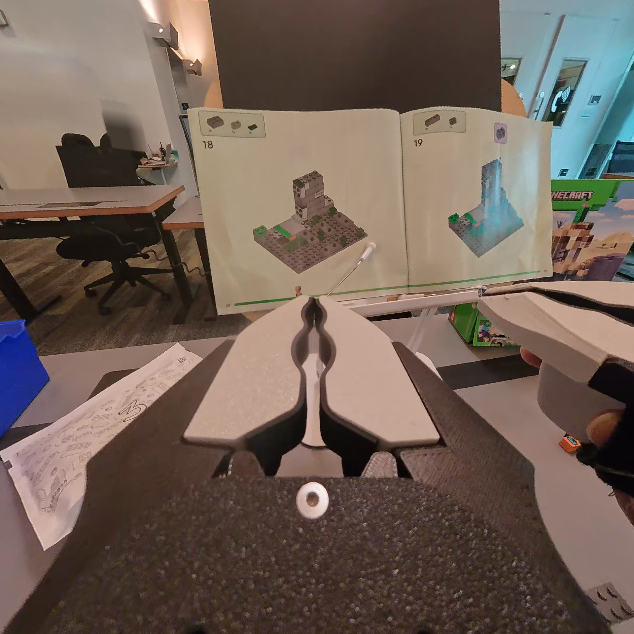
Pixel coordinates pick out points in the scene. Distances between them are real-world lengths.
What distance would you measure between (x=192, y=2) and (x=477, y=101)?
727.5 centimetres

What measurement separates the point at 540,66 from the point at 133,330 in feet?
20.036

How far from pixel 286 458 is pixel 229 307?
19.2cm

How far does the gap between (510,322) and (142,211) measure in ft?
5.237

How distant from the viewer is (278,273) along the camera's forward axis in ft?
0.835

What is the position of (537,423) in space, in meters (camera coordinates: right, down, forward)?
(0.290, 0.141, 0.350)

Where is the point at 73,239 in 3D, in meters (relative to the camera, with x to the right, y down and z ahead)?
(-1.568, -0.499, 1.713)

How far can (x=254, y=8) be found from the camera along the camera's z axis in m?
0.224

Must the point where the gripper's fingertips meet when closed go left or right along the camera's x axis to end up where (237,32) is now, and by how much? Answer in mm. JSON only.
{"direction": "left", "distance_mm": 65}

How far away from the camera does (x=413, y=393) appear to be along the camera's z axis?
0.076m

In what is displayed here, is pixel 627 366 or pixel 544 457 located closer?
pixel 627 366

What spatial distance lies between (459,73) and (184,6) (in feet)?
23.806

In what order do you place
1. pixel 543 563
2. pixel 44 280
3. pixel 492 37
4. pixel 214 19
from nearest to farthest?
pixel 543 563
pixel 214 19
pixel 492 37
pixel 44 280

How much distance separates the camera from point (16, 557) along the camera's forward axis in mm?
238

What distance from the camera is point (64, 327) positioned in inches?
68.99

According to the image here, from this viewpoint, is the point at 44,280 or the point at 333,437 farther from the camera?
the point at 44,280

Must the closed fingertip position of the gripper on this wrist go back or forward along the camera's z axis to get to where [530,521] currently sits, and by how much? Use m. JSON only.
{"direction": "back", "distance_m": 0.093}

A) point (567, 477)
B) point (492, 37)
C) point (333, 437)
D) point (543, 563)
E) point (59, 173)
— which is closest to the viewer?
point (543, 563)

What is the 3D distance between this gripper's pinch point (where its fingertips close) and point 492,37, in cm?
35.6

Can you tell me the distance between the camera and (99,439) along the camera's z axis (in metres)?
0.292

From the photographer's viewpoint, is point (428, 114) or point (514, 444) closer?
point (428, 114)

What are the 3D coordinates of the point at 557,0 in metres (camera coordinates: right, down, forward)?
(3.111, -4.094, 3.444)

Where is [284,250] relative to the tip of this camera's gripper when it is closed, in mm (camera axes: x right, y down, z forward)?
(-29, -54, 110)

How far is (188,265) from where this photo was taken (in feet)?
8.506

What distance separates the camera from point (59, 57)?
2.959m

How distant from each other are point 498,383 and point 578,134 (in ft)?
21.183

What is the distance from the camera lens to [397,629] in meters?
0.036
